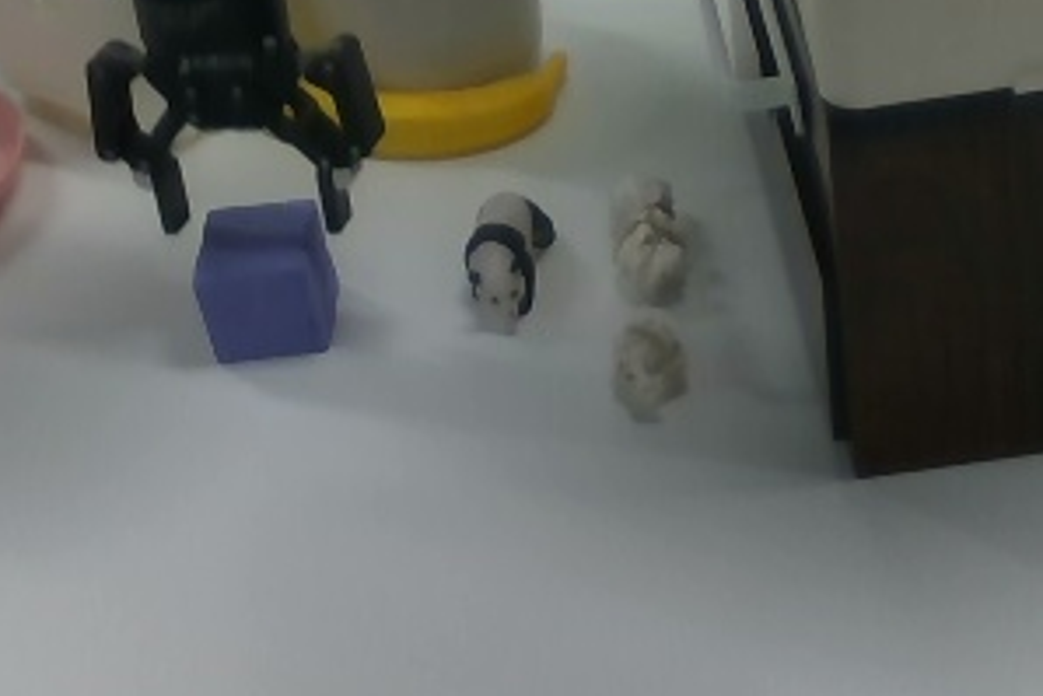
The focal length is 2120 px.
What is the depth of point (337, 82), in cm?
105.0
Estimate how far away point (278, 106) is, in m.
1.065
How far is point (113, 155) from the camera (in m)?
1.101
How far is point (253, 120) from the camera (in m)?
1.073
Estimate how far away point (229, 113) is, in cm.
107.5
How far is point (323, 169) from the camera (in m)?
1.074
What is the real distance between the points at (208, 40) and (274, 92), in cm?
5.0
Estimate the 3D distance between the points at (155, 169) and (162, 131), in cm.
3.3
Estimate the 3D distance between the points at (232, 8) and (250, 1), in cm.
1.0
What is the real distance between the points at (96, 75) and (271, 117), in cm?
9.7
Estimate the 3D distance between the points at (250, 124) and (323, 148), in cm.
4.0
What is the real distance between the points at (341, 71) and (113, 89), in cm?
12.6
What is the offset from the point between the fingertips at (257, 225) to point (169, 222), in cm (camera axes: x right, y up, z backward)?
-4.6, 0.2, 0.1
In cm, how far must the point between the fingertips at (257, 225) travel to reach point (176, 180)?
5.0
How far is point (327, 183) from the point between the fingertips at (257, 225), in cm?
5.9
